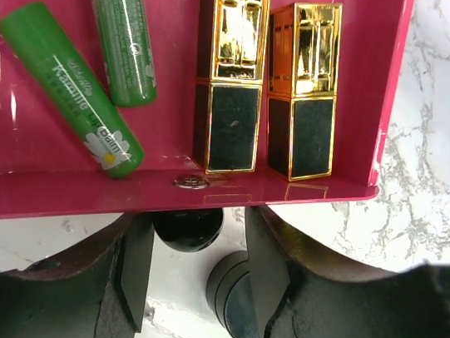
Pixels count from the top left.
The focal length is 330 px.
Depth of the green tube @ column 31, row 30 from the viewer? Looks like 10.8 centimeters.
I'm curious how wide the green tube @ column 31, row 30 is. It's about 1.7 centimeters across.
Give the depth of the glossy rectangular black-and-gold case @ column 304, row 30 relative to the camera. Depth: 13.2 centimeters.
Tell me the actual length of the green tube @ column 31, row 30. Roughly 6.7 centimeters at its longest.
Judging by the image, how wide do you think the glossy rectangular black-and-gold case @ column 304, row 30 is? It measures about 2.9 centimeters.
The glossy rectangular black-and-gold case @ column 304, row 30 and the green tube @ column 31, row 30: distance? Approximately 10.2 centimeters.
